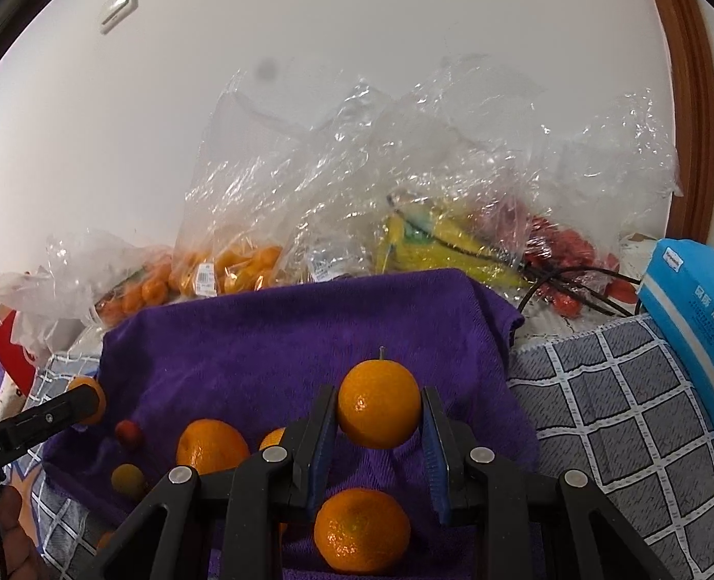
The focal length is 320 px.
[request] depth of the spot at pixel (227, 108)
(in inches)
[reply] 9.8
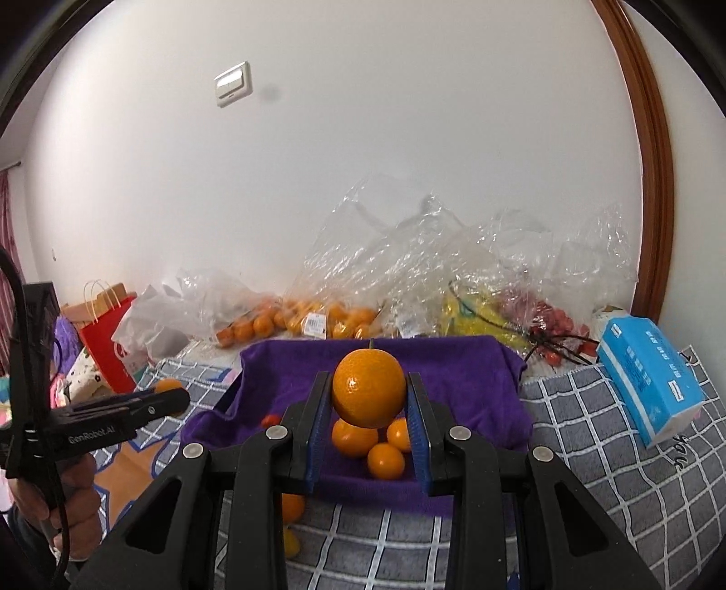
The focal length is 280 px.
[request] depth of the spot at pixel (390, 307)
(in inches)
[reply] 16.5
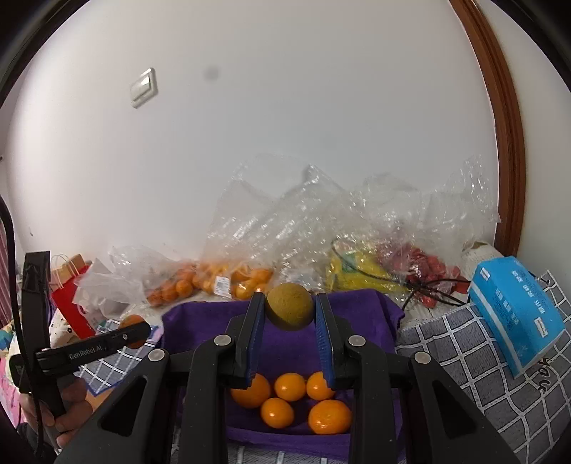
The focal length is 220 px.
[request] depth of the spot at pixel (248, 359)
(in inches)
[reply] 2.8
